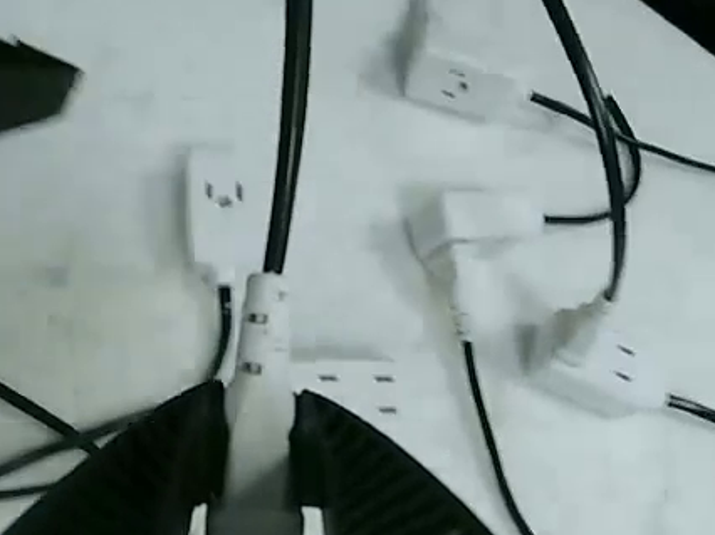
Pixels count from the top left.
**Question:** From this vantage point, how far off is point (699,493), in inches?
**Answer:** Point (699,493) sits about 13 inches away.

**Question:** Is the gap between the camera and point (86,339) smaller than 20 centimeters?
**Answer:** no

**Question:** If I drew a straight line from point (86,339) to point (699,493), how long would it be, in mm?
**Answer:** Best guess: 250 millimeters.

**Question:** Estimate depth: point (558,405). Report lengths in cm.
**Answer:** Roughly 32 centimeters from the viewpoint.

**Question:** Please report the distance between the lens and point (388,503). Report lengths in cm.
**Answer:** Roughly 10 centimeters from the viewpoint.

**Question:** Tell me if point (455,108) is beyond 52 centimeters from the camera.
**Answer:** no

